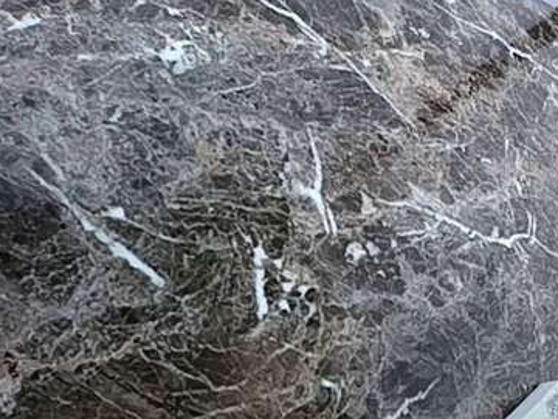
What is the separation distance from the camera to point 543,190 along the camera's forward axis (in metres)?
0.480

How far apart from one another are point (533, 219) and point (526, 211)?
0.012 m

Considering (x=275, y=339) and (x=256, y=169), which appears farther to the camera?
(x=256, y=169)

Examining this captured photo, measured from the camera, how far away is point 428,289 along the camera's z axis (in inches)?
13.42

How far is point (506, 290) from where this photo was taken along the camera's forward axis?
38.7cm

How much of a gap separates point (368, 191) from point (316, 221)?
0.170 ft

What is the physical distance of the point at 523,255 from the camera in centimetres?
41.8

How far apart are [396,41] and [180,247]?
0.924ft

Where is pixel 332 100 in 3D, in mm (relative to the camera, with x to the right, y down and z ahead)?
(37, -75, 360)

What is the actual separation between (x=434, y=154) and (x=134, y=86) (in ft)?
0.764

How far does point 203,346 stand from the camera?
247 mm

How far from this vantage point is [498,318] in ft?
1.212

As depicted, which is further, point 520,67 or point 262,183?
point 520,67

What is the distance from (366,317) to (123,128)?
0.173m

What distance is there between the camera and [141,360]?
0.228 metres

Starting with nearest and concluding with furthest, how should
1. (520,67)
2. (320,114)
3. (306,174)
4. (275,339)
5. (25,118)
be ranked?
(25,118), (275,339), (306,174), (320,114), (520,67)

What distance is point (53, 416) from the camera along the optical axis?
0.650 ft

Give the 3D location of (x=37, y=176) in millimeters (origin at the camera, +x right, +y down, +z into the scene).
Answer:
(-114, -17, 234)

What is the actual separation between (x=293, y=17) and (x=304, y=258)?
185 millimetres

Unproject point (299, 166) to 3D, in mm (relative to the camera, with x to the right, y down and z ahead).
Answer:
(13, -26, 322)

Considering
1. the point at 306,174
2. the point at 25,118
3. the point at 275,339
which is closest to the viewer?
the point at 25,118

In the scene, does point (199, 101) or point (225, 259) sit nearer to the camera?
point (225, 259)

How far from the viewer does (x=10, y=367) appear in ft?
0.645
